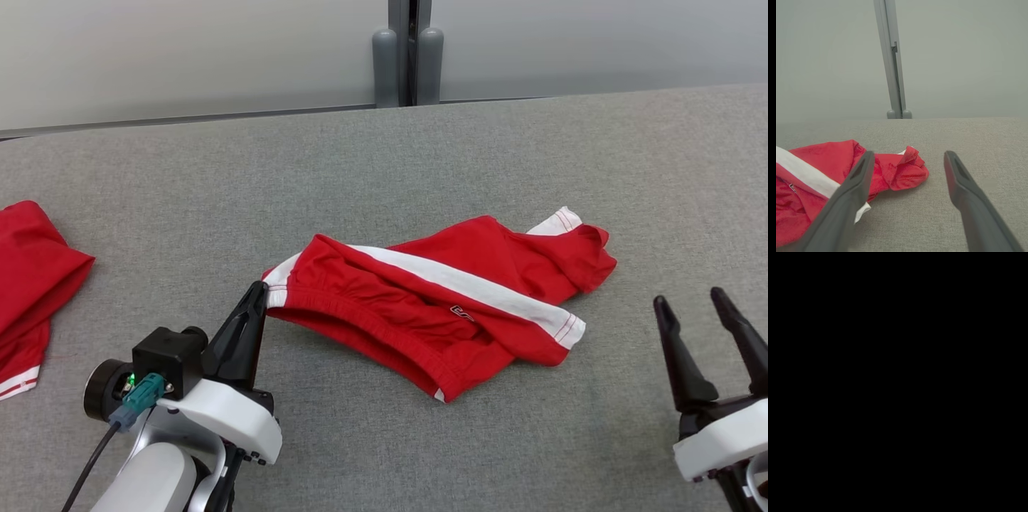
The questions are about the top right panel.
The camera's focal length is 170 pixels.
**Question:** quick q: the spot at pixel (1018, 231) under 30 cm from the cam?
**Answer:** yes

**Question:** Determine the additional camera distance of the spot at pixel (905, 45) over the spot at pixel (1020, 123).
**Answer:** 25.8 cm

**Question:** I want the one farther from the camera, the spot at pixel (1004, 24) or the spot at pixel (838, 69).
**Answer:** the spot at pixel (838, 69)

